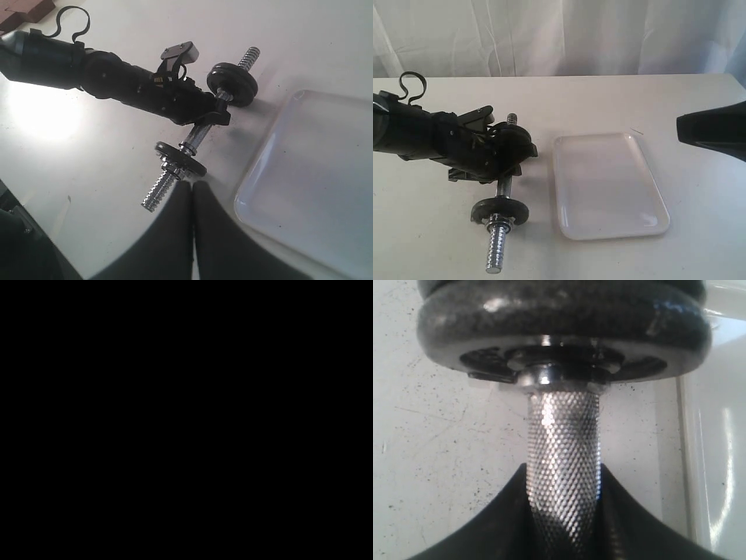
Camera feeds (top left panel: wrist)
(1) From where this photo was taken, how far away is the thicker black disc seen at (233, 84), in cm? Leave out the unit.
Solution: 46.4
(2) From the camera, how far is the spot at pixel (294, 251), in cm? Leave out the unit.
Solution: 35.9
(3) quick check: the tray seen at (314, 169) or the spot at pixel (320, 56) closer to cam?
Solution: tray seen at (314, 169)
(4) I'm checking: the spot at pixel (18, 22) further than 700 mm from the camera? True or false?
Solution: True.
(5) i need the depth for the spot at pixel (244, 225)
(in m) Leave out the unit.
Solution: 0.400
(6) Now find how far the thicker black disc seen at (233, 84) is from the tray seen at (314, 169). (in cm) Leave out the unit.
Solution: 17.5
